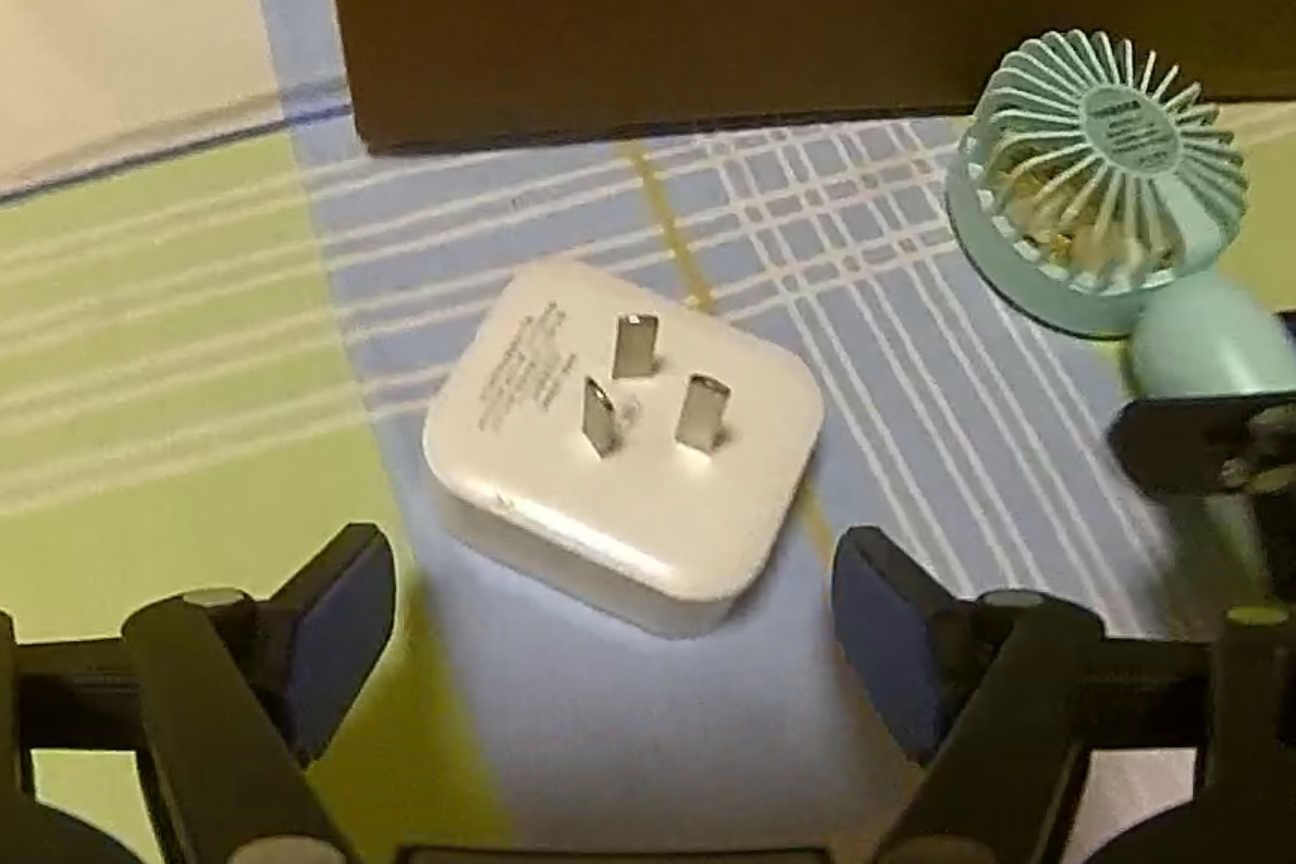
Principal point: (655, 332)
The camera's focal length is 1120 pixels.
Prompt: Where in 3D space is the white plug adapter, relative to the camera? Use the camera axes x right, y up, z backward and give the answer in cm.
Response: (0.1, -2.9, -17.4)

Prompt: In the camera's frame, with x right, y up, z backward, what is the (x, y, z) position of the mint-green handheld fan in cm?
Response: (9.3, 1.8, -20.2)

